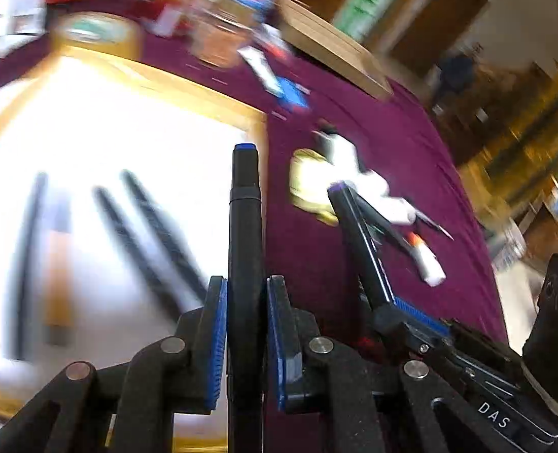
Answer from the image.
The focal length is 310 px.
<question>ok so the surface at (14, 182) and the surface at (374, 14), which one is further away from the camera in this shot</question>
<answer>The surface at (374, 14)</answer>
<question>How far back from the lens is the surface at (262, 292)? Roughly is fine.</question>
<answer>Approx. 5 in</answer>
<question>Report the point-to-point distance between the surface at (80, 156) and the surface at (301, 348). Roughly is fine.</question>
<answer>Approx. 9 in</answer>
